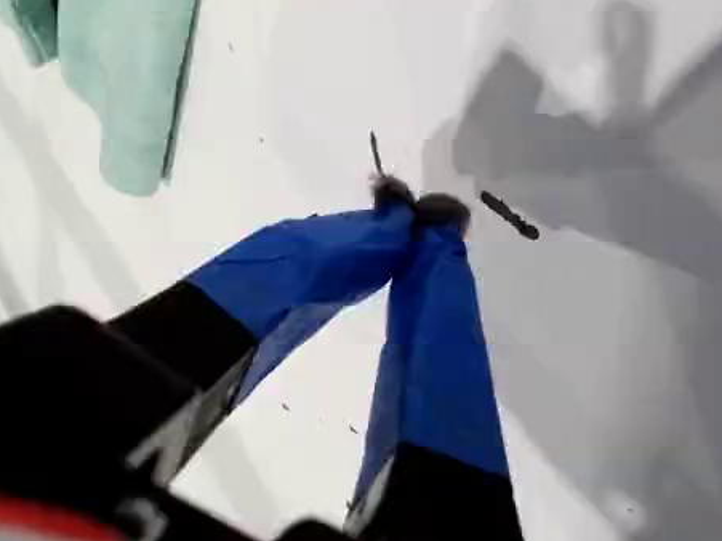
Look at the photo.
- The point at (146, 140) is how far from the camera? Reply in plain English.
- Maybe 27.4 cm.
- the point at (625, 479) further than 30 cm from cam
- No
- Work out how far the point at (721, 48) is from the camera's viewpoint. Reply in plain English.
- It's 11.9 cm away.
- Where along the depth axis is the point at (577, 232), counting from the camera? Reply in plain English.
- Close to 14.9 cm.
